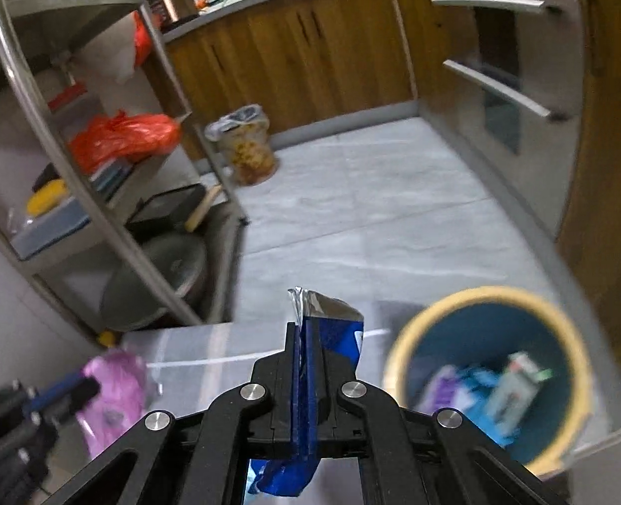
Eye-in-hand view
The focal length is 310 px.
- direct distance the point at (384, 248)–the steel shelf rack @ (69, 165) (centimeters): 77.1
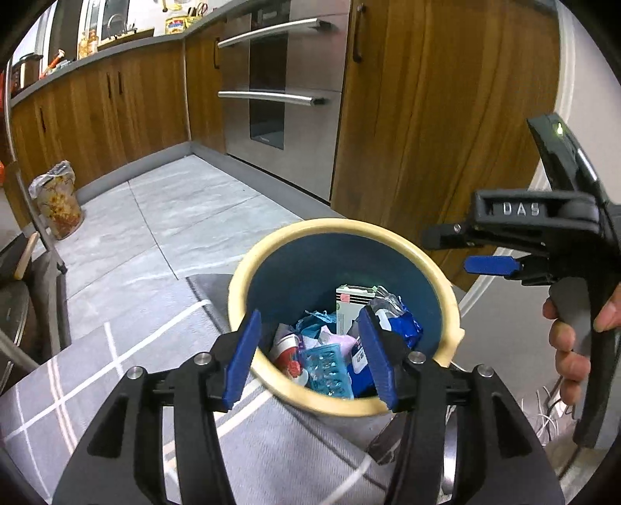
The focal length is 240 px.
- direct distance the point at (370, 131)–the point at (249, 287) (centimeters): 42.5
